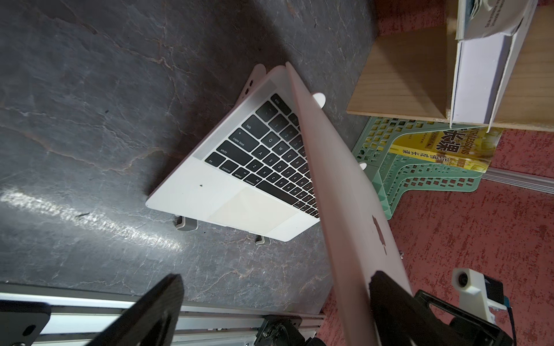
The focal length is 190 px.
How far from the camera would you say pixel (325, 206) is?
A. 9.7 centimeters
B. 17.5 centimeters
A.
Looking at this photo, what's the depth of pixel (215, 98)?
A. 37.4 centimeters
B. 26.5 centimeters
B.
Which has the larger depth value, pixel (235, 122) or pixel (494, 171)?
A. pixel (494, 171)
B. pixel (235, 122)
A.
Of pixel (316, 336) and pixel (177, 97), is the latter farther from the camera?
A. Yes
B. No
B.
How far back from the lens is pixel (47, 212)?
A. 18.7 centimeters
B. 39.5 centimeters
A.
